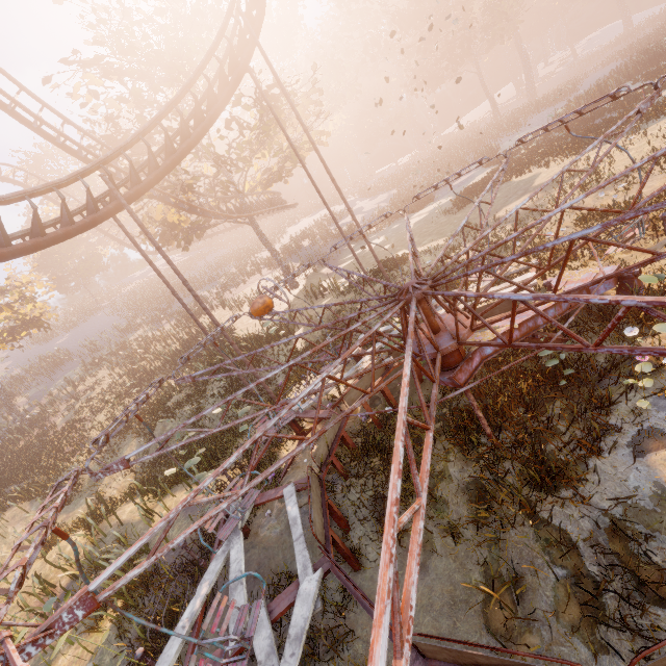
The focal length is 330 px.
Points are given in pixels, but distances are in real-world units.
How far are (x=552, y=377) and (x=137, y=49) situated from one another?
74.1 feet

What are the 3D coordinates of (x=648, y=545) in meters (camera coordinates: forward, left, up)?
(4.09, -3.88, -2.61)

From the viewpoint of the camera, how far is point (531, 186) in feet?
56.1

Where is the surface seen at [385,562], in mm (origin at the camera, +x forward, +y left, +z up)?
(1352, -213, -931)

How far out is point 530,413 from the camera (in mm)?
6133

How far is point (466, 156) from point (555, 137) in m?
20.2

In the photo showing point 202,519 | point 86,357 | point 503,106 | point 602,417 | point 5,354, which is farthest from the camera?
point 503,106

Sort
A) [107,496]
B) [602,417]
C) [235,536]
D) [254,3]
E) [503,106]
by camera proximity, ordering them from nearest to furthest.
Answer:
[602,417] < [235,536] < [254,3] < [107,496] < [503,106]

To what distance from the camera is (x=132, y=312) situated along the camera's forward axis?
1586 inches

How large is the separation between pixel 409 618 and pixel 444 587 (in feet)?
15.8

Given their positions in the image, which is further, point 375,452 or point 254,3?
point 254,3

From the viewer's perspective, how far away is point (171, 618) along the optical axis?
6.60 m

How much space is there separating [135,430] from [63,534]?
51.8 feet

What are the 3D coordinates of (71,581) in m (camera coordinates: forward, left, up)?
(10.33, 8.12, -7.70)

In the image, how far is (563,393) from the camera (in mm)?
5965

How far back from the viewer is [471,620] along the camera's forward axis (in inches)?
180

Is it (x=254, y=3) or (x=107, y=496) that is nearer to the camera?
(x=254, y=3)

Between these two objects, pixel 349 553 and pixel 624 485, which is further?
pixel 349 553

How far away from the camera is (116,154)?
34.4ft

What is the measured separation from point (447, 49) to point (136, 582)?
59.0 m

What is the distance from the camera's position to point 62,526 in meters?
14.1

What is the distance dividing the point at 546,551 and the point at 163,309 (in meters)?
42.3

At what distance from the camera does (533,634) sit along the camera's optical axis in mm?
3941
